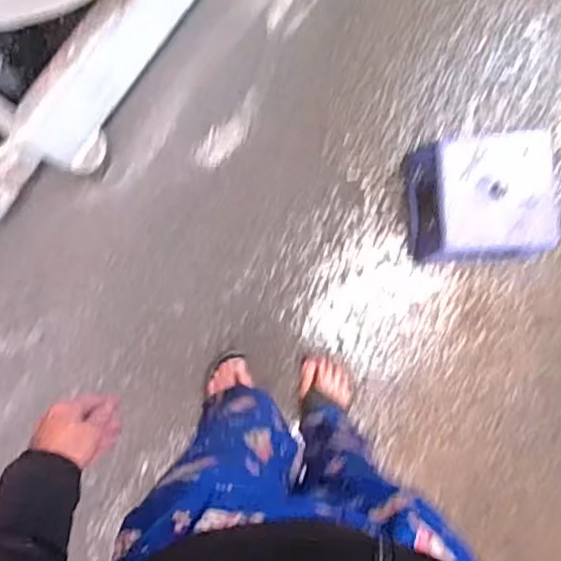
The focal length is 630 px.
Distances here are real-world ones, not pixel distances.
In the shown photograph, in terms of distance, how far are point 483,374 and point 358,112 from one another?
629 millimetres

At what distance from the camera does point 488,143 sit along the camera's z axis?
1.169m

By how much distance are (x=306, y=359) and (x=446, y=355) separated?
301 millimetres

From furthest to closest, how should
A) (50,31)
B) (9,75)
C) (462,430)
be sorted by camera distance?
(462,430), (50,31), (9,75)

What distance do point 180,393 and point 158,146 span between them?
58.7cm

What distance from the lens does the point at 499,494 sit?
54.75 inches

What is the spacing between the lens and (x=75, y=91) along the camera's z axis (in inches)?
47.40

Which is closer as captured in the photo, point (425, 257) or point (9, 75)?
point (9, 75)

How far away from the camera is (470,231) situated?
1.192 metres

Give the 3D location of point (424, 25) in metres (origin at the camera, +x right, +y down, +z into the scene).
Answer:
(0.313, -0.554, 1.378)

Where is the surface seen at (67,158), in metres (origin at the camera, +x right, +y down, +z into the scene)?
(-0.431, -0.247, 1.277)

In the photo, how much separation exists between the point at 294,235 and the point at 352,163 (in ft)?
0.658

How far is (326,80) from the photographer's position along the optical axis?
1398 mm

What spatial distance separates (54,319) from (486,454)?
39.27 inches

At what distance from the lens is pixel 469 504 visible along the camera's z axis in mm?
1388

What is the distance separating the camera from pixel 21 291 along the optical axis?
1.415 m

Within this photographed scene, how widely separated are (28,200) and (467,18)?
3.403 ft

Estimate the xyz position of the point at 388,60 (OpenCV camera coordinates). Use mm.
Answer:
(235, -478, 1380)

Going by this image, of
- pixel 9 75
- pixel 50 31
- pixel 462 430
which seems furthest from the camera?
pixel 462 430

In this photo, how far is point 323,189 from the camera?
1.380m

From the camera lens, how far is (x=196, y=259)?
139.1 cm

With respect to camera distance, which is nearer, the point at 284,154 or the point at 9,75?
the point at 9,75
